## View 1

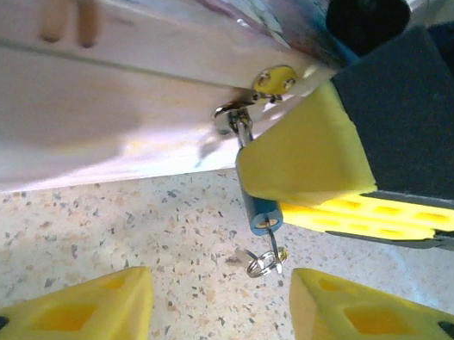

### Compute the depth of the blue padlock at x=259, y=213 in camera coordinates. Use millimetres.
108 mm.

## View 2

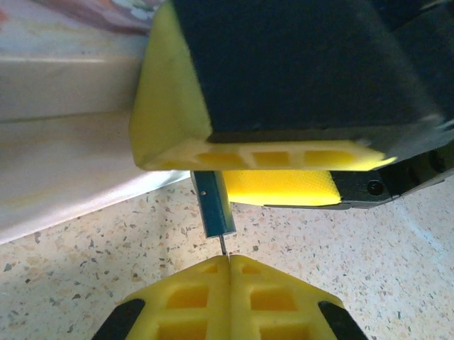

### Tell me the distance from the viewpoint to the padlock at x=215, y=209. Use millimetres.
97 mm.

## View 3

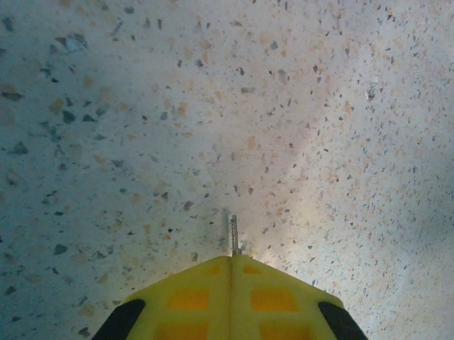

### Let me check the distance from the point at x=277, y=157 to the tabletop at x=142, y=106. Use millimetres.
51 mm.

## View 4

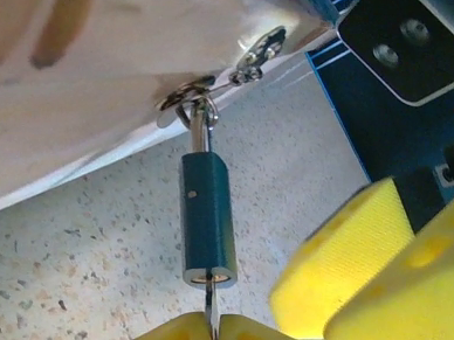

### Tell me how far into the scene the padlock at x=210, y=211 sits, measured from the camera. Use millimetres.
90 mm.

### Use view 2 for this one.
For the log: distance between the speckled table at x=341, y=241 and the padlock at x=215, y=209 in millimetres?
135 mm.

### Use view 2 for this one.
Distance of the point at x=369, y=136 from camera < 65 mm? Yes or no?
Yes.

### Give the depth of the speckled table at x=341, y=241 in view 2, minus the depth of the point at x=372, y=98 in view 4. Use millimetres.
-489 mm.

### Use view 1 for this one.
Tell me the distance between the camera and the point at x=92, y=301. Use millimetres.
71 mm.

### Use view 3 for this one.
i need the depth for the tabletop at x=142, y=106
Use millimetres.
71 mm.

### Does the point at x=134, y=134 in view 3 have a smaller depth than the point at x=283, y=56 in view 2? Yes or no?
No.

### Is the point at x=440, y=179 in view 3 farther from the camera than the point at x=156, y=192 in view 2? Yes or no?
Yes.

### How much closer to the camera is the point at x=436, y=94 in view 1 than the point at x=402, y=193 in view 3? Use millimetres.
71 mm.

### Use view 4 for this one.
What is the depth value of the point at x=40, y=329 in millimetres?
131 mm.

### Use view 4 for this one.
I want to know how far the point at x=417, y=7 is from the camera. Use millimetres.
139 mm.

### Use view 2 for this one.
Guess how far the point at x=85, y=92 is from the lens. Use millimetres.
64 mm.

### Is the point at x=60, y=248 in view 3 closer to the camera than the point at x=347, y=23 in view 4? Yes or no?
Yes.

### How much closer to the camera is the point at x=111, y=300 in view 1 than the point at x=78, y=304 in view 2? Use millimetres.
33 mm.

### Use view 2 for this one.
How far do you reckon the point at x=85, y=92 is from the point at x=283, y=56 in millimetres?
46 mm.

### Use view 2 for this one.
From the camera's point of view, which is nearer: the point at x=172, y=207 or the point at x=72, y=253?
The point at x=72, y=253.

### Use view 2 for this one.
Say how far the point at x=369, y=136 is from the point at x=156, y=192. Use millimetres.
123 mm.

